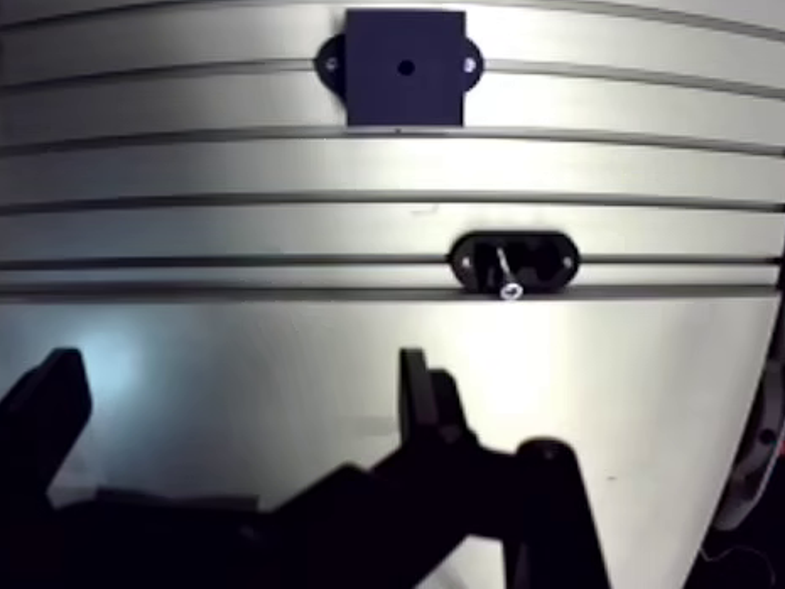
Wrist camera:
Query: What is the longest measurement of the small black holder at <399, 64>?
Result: 11.7 cm
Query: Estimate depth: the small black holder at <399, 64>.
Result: 37.9 cm
